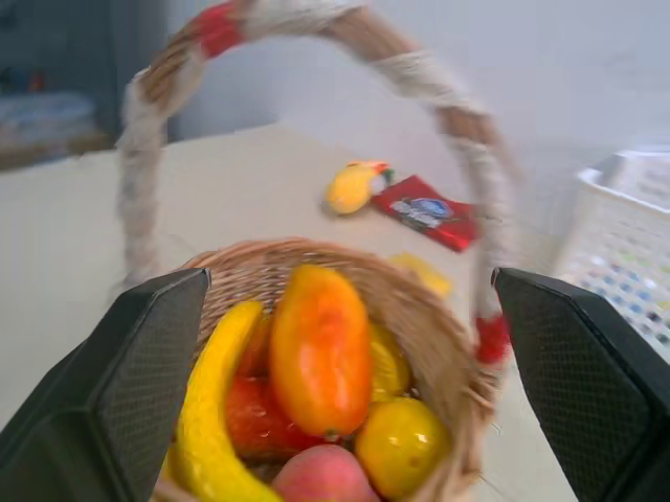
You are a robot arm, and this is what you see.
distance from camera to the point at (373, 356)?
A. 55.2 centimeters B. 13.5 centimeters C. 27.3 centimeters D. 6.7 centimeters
C. 27.3 centimeters

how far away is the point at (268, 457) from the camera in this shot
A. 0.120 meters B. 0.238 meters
B. 0.238 meters

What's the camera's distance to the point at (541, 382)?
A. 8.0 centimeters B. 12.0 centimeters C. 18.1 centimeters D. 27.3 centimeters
A. 8.0 centimeters

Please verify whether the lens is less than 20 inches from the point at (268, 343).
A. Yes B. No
A. Yes

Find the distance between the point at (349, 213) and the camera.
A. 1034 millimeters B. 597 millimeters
B. 597 millimeters

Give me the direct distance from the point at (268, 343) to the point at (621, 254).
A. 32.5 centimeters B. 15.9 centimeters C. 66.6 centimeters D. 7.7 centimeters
A. 32.5 centimeters

